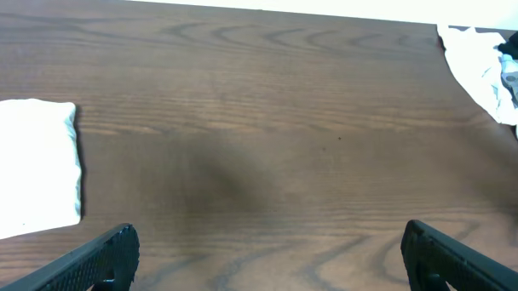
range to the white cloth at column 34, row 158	33.6 cm
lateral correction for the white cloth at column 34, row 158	left
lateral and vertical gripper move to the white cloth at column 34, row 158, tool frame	28.2 cm left and 9.8 cm down
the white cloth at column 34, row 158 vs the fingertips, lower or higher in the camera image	higher
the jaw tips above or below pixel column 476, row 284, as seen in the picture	above
